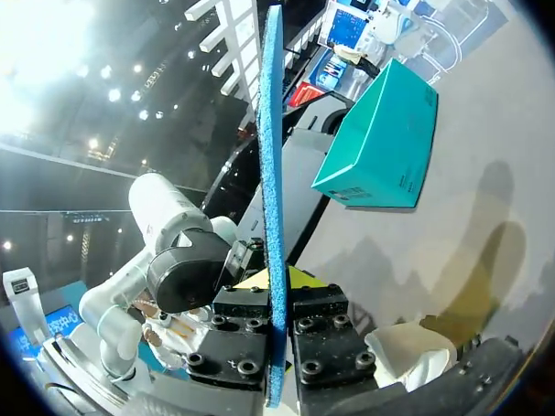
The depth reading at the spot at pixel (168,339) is 35.6 in.
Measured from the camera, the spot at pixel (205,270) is 6.5 in away.
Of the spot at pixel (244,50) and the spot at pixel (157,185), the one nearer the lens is the spot at pixel (157,185).
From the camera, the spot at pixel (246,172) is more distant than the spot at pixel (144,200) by 94.3 in.
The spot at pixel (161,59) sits 112.3 in from the camera.
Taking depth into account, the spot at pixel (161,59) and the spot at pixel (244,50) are 100.7 in apart.
